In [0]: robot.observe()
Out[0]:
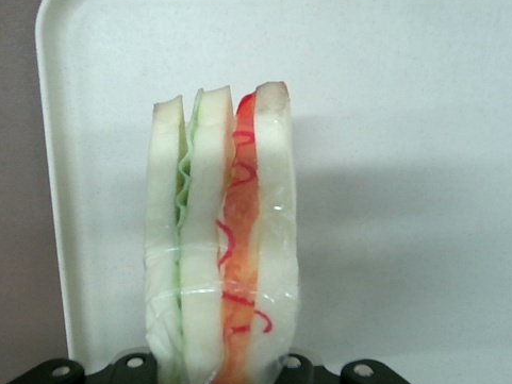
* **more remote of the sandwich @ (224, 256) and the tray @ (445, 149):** tray
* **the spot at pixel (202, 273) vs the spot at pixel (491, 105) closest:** spot at pixel (202, 273)
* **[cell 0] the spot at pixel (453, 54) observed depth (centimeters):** 21.8
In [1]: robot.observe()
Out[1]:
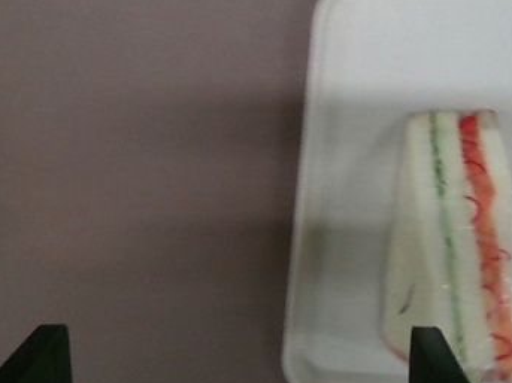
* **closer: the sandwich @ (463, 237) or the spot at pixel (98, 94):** sandwich @ (463, 237)
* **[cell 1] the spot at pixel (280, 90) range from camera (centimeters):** 32.1
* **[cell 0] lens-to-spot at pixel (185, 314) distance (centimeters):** 11.1
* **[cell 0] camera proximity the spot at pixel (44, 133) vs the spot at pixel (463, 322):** spot at pixel (44, 133)
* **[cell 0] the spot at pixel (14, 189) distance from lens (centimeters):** 21.8
